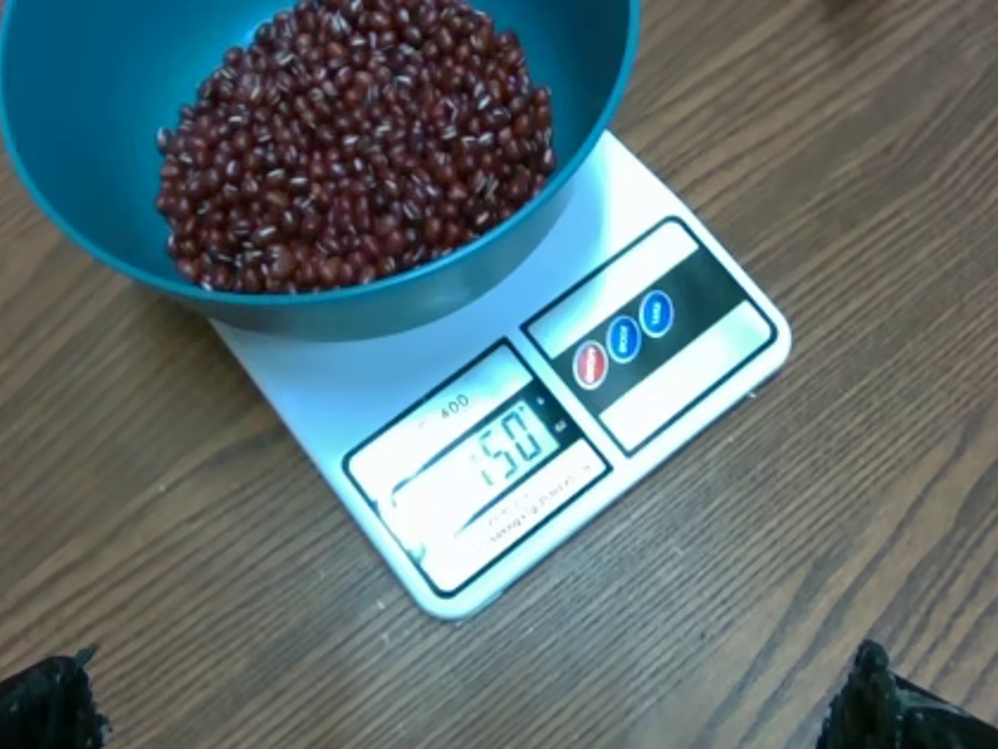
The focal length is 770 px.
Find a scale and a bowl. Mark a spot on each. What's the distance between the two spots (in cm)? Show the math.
Scale: pixel (481, 424), depth: about 24.8 cm
Bowl: pixel (105, 63), depth: about 23.2 cm
Offset across the image: about 15.8 cm
Depth offset = 24.8 - 23.2 = 1.6 cm
Straight-line distance = sqrt(offset across the image^2 + depth offset^2) = sqrt(15.8^2 + 1.6^2) = 15.9 cm
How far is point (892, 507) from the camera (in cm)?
25.0
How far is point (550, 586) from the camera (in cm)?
24.8
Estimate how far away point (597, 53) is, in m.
0.21
